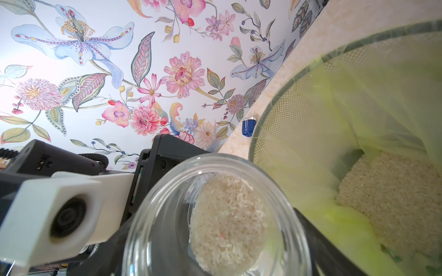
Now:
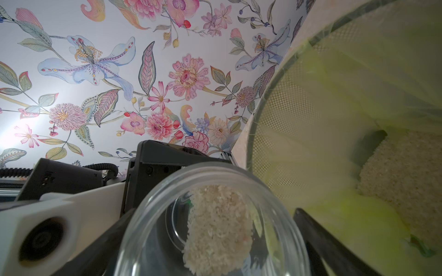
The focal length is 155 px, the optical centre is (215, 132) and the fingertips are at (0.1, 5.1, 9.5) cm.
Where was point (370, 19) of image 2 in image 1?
[378, 48]
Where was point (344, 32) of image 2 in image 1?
[353, 55]
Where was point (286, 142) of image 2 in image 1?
[284, 148]
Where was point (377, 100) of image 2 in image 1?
[365, 120]
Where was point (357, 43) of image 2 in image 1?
[363, 66]
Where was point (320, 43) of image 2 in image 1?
[330, 61]
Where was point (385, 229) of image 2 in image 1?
[365, 236]
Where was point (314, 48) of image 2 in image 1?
[324, 65]
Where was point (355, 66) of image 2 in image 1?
[356, 87]
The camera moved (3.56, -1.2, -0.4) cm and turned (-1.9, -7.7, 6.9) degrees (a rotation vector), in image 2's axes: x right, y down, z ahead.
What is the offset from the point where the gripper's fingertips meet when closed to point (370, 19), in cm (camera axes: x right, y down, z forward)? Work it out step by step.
Same point in image 1: (378, 48)
Lens distortion: small
Without the rotation = (378, 48) rotated by (1.9, 7.7, -6.9) degrees = (419, 2)
Parallax in x = 419 − 370 = 49 px
Pixels from centre = 419 − 215 = 204 px
Depth = (focal length × move right − pixels from centre × move ahead) / parallax = (155 × 3.56 − 204 × (-0.4)) / 49 = (551.8 − (-81.6)) / 49 = 633.4 / 49 = 12.9 cm
Right of the camera ≈ 13.0 cm
Down from the camera ≈ -8.8 cm
Offset = (right, down, depth) − fingertips = (13.0, -8.8, 12.9) − (0.1, 5.1, 9.5) = (12.9, -13.9, 3.4) cm
Between the fingers? no
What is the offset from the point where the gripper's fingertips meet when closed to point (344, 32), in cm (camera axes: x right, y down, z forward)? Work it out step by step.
Same point in image 1: (353, 55)
Lens distortion: small
Without the rotation = (353, 55) rotated by (1.9, 7.7, -6.9) degrees = (386, 17)
Parallax in x = 386 − 344 = 42 px
Pixels from centre = 386 − 215 = 171 px
Depth = (focal length × move right − pixels from centre × move ahead) / parallax = (155 × 3.56 − 171 × (-0.4)) / 42 = (551.8 − (-68.4)) / 42 = 620.2 / 42 = 14.8 cm
Right of the camera ≈ 12.4 cm
Down from the camera ≈ -9.0 cm
Offset = (right, down, depth) − fingertips = (12.4, -9.0, 14.8) − (0.1, 5.1, 9.5) = (12.3, -14.1, 5.3) cm
Between the fingers? no
